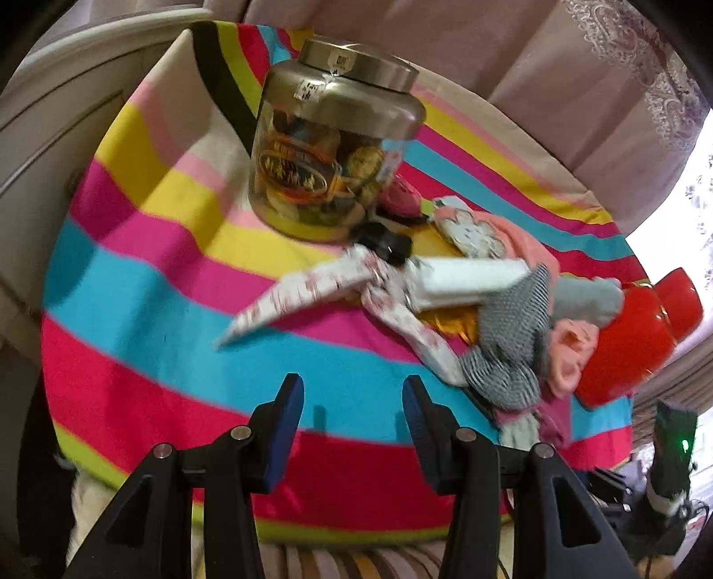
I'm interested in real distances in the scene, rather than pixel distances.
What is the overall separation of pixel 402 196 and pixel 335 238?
120 millimetres

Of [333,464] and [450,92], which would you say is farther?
[450,92]

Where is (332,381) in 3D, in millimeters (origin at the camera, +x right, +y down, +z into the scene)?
(-16, 61, 176)

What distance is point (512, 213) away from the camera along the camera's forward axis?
1.532ft

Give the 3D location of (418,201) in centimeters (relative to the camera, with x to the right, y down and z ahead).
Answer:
(7.7, -10.9, 32.3)

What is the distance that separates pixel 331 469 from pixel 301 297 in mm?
112

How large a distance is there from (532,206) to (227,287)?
0.597m

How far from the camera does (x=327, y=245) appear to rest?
245 mm

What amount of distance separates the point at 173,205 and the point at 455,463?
0.226 metres

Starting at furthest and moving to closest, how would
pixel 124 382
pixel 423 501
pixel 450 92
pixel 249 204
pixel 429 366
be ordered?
pixel 450 92 → pixel 249 204 → pixel 429 366 → pixel 423 501 → pixel 124 382

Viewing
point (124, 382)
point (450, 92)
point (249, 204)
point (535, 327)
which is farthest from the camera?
point (450, 92)

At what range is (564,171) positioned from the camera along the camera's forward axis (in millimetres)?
455

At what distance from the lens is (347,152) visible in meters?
0.174

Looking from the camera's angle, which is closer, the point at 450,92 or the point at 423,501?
the point at 423,501

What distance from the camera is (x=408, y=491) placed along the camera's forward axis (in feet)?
0.481

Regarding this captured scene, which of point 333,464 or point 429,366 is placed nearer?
point 333,464

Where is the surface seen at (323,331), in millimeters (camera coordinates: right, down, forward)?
(-24, 30, 196)

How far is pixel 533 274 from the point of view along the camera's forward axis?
0.638 ft

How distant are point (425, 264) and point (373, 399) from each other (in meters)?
0.110

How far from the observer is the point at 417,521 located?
134 millimetres

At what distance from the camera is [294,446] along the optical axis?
0.472 feet

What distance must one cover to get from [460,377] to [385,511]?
116 millimetres

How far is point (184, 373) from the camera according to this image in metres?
0.140
